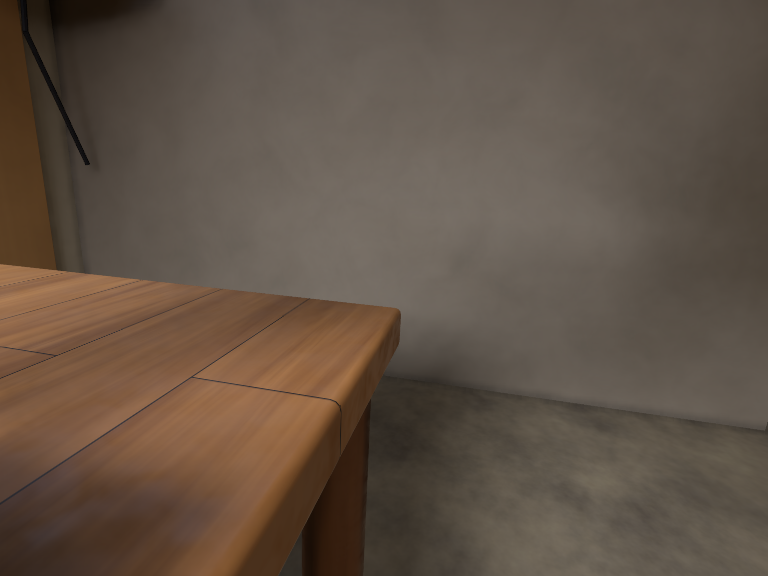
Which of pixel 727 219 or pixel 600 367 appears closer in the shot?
pixel 727 219

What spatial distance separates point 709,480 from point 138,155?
2.64 meters

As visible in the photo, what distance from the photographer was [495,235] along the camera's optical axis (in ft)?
5.71

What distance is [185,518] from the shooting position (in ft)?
0.60

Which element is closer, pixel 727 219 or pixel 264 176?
pixel 727 219

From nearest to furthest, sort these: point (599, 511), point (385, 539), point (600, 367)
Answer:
point (385, 539) → point (599, 511) → point (600, 367)

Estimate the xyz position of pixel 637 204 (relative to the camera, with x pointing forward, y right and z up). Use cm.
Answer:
(159.9, 95.9, 31.6)

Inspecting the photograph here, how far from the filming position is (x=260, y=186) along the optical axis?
75.43 inches

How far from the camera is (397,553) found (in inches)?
41.32

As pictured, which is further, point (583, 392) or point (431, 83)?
point (583, 392)

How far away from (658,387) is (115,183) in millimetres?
2639

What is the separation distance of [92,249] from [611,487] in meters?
2.53

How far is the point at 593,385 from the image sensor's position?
5.886 feet

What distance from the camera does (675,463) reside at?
1.45 m

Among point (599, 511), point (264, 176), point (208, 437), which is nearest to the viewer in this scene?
point (208, 437)

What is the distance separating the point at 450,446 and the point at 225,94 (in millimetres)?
1723

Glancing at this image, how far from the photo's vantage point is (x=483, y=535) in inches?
43.94

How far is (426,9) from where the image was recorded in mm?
1603

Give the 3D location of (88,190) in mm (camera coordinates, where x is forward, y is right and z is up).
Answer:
(2123, -1484, 490)

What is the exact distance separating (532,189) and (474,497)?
1137 millimetres

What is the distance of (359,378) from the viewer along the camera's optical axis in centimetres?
33.2

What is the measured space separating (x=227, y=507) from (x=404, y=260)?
168.0 cm

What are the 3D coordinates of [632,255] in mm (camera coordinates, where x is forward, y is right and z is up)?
(1644, 966, 126)
